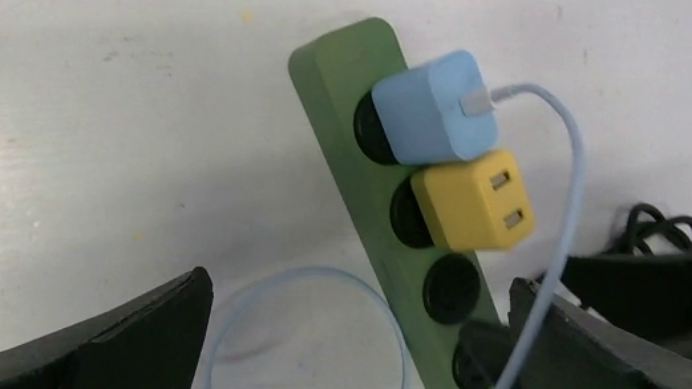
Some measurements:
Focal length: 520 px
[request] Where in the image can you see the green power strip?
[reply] column 335, row 89
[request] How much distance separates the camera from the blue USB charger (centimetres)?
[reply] around 21.1 centimeters
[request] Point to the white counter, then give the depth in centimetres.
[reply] column 117, row 63, 20.9 centimeters
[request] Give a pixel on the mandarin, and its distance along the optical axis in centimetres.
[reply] not in this picture
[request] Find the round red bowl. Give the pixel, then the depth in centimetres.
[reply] not in this picture
